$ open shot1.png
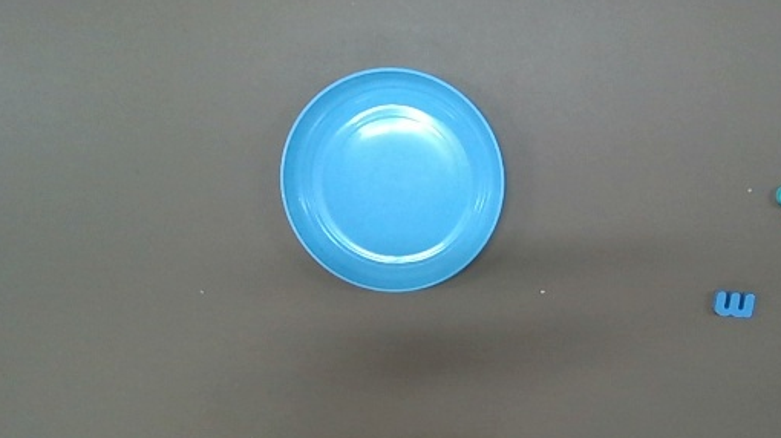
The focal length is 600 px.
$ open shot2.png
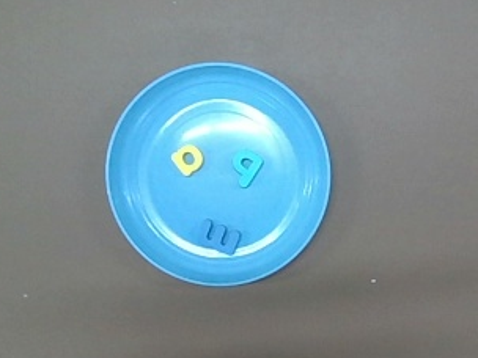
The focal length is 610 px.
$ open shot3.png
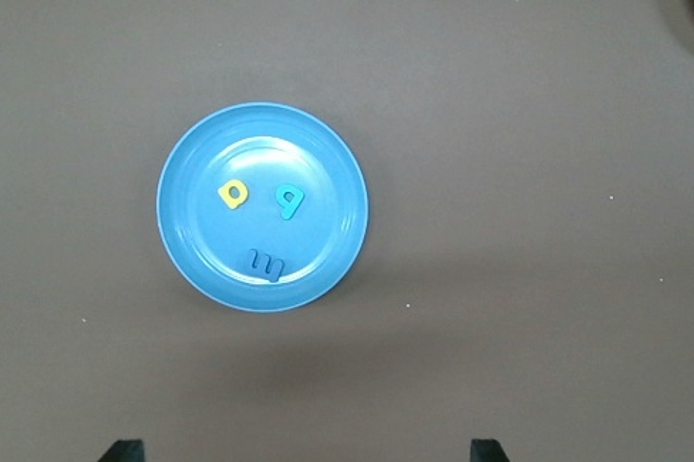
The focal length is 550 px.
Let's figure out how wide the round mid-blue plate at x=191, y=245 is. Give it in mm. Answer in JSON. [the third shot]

{"result_mm": 199}

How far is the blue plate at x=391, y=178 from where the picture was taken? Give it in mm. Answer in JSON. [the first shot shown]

{"result_mm": 541}

